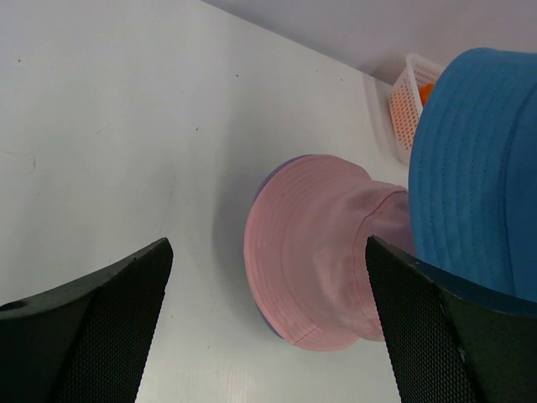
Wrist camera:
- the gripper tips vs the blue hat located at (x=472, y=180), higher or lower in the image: lower
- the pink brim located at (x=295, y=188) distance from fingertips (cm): 21.9
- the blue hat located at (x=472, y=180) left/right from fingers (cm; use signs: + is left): -12.0
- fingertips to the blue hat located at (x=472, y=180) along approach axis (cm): 4.9
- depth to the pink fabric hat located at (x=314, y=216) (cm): 32.0
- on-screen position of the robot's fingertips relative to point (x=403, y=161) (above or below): below
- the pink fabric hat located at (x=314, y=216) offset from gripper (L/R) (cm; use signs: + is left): -4.4
